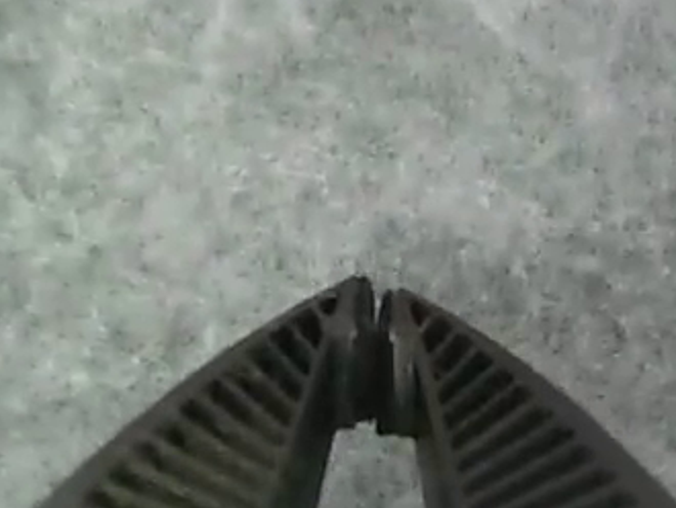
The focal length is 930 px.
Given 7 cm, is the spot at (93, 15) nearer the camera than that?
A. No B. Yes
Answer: A
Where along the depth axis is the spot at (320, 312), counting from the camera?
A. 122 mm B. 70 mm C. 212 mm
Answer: A
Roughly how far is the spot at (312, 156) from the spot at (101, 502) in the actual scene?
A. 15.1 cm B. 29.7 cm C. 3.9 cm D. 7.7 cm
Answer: D
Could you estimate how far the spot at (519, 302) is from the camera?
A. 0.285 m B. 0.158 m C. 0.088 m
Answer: B
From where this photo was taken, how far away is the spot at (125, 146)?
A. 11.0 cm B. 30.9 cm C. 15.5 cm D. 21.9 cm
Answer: C
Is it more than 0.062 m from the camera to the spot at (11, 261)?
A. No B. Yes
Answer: B
